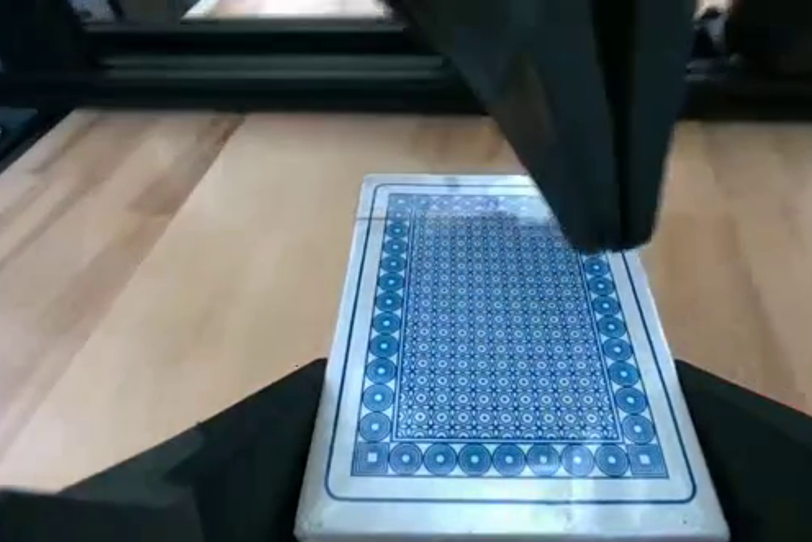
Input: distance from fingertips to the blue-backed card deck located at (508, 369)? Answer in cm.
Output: 0.6
